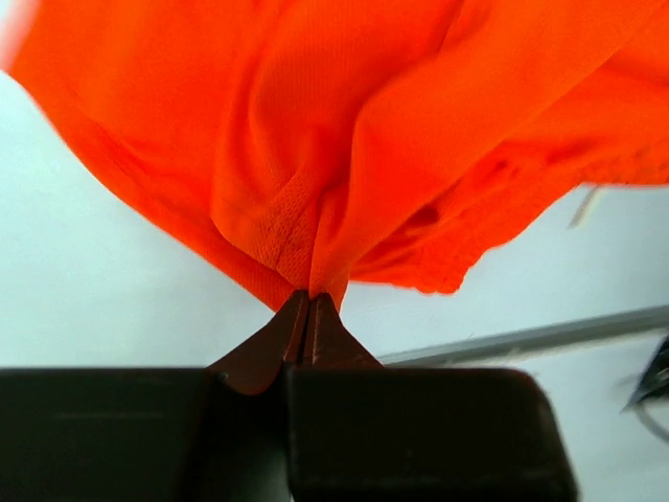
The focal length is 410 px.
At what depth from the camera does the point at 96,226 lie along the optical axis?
247 millimetres

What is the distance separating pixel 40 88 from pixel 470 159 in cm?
20.8

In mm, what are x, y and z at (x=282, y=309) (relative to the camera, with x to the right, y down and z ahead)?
(-13, 16, 123)

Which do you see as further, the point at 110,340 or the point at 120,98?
the point at 110,340

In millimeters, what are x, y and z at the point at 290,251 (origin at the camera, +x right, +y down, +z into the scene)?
(-18, -2, 206)

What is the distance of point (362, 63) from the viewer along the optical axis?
0.632 ft

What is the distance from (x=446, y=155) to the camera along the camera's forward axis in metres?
0.195

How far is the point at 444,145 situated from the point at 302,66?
76mm

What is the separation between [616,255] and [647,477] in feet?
1.498

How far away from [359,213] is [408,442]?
6.67 inches

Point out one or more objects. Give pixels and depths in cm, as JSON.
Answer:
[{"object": "fabric", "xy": [345, 157], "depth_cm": 20.8}]

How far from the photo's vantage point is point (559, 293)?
0.324m

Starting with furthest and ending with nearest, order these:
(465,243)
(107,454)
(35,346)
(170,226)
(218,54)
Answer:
(35,346)
(465,243)
(170,226)
(218,54)
(107,454)

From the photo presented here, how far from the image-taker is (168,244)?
260 millimetres

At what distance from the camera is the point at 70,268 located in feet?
0.867

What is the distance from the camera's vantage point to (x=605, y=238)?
0.959ft

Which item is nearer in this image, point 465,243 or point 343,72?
point 343,72

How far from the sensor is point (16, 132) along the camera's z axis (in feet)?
0.687
